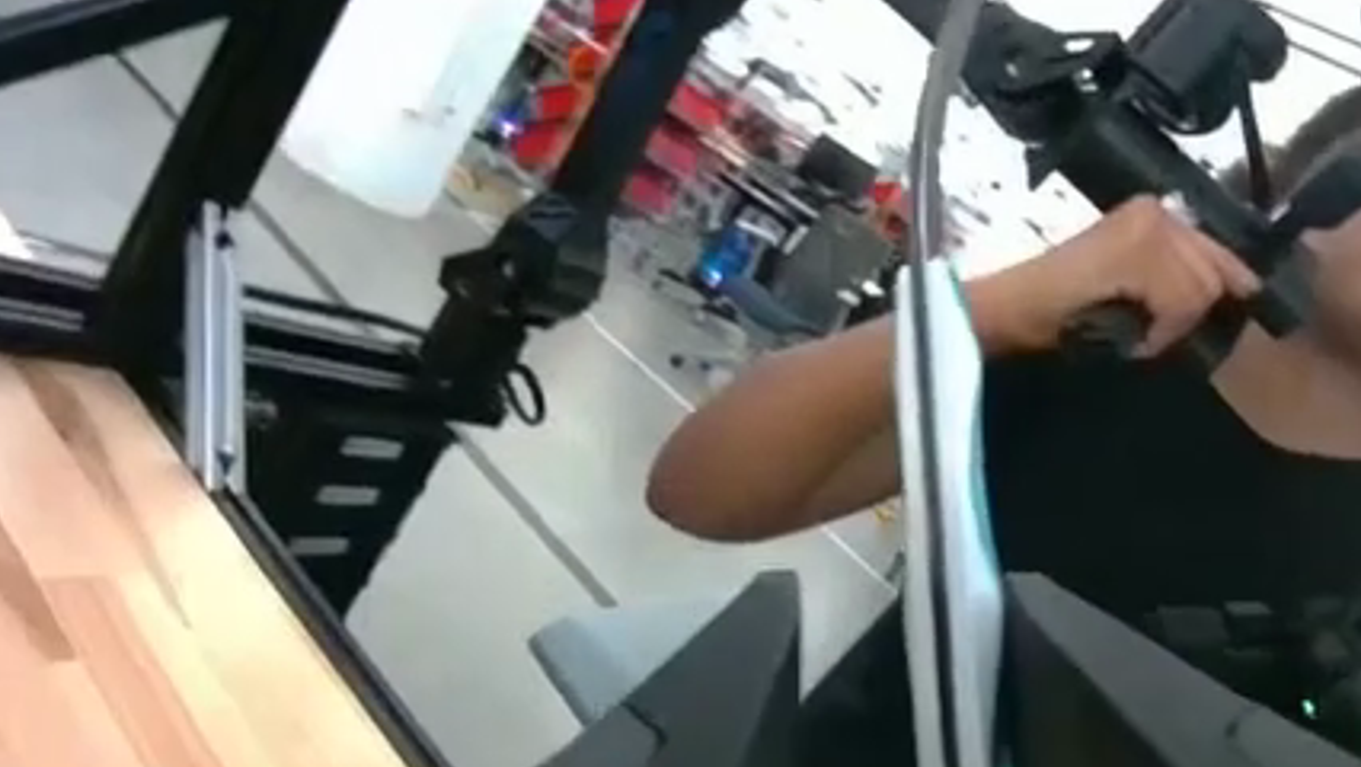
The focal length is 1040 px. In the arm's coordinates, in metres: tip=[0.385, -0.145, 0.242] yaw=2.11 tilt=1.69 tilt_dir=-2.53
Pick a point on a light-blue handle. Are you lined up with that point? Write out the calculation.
Light-blue handle: pixel (982, 663)
Spot straight below the gripper: (903, 614)
Offset right in the picture ≈ 0.006 m
Offset up in the picture ≈ -0.012 m
Picture right, in the arm's axes = (cos(yaw), sin(yaw)) = (cos(2.11), sin(2.11)) = (-0.513, 0.858)
Picture up, in the arm's axes = (-sin(yaw), cos(yaw)) = (-0.858, -0.513)
Move = offset right × picture right + offset up × picture up = 0.006 × (-0.513, 0.858) + (-0.012) × (-0.858, -0.513) = (0.007, 0.011) m
Goal = tip + move = (0.385, -0.145) + (0.007, 0.011) = (0.392, -0.134) m
Distance to move = √(0.007² + 0.011²) = 0.013 m
Lined up (within 0.02 m)? 0.013 < 0.02, so yes
